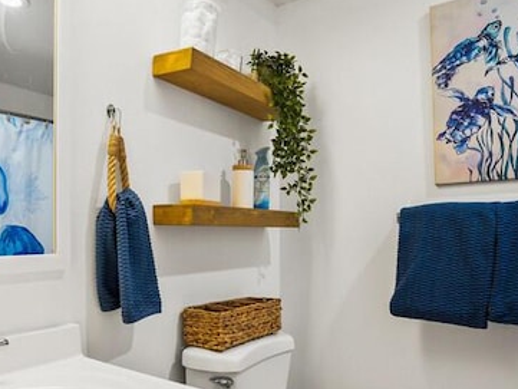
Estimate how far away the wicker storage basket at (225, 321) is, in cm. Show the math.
Endpoints: (181, 333), (281, 316)
Real span ≈ 30.3 cm
Apparent span = √((281 − 181)² + (333 − 316)²) = 101 px
Focal length ≈ 460 px
Distance from the camera = focal length × real span ÷ apparent span = 460 × 30.3 ÷ 101 = 138.0 cm
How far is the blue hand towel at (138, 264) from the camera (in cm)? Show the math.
Endpoints: (122, 190), (143, 319)
Real span ≈ 32.0 cm
Apparent span = √((143 − 122)² + (319 − 190)²) = 131 px
Distance from the camera = focal length × real span ÷ apparent span = 460 × 32.0 ÷ 131 = 112.4 cm
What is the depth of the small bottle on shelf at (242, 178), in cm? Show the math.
Endpoints: (243, 148), (241, 208)
Real span ≈ 19.9 cm
Apparent span = √((243 − 241)² + (208 − 148)²) = 60 px
Distance from the camera = focal length × real span ÷ apparent span = 460 × 19.9 ÷ 60 = 152.6 cm
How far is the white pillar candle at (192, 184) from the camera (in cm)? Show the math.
Endpoints: (192, 170), (192, 201)
Real span ≈ 8.9 cm
Apparent span = 201 − 170 = 31 px
Distance from the camera = focal length × real span ÷ apparent span = 460 × 8.9 ÷ 31 = 132.1 cm
